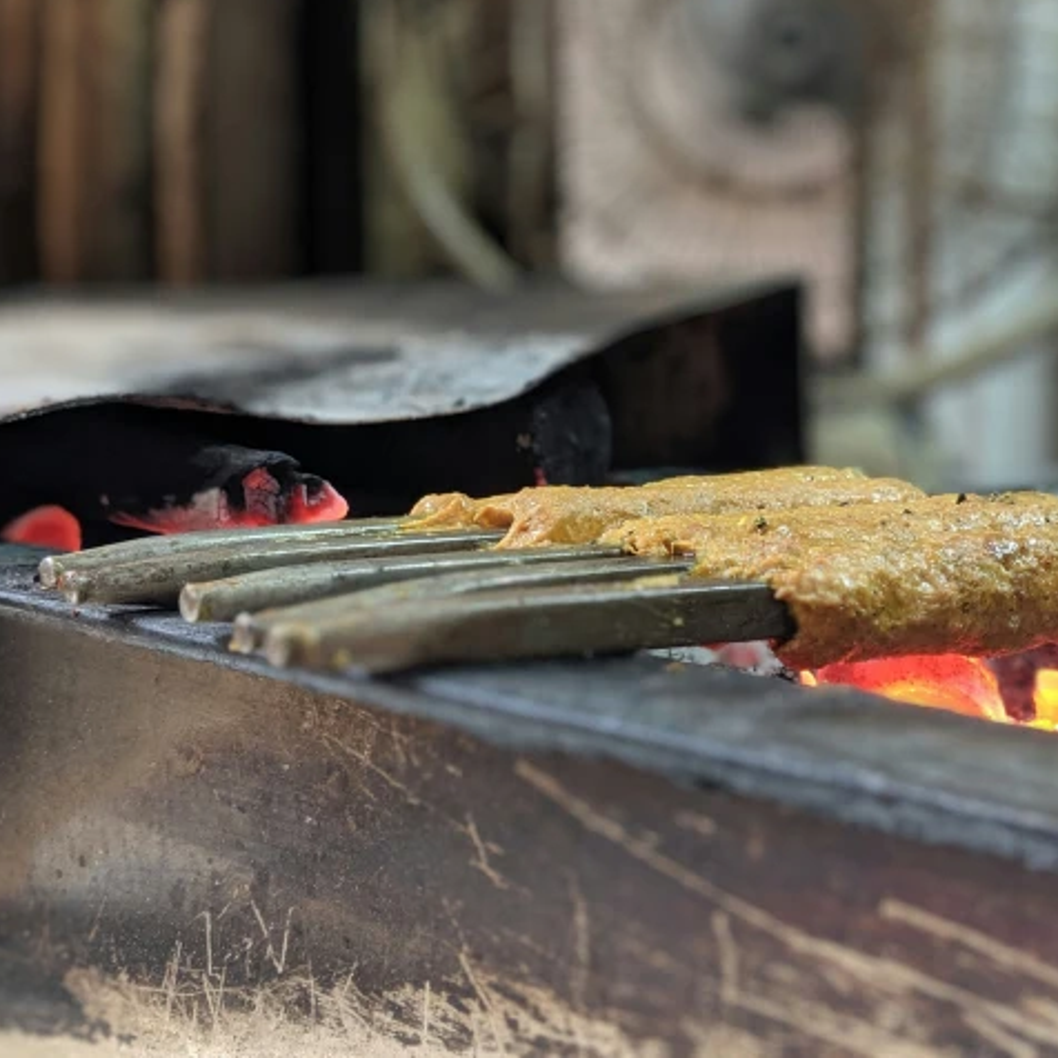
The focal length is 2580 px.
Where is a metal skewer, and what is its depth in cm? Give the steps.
Location: (245, 563)
Edge pixels: (58, 590), (498, 532)
Apparent span = sqrt((498 - 58)^2 + (590 - 532)^2) = 444 px
True span: about 14.0 cm
Depth = focal length * true span / apparent span = 2580 * 14.0 / 444 = 81.4 cm
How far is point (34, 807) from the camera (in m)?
0.877
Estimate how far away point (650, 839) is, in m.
0.717
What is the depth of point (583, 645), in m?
0.762
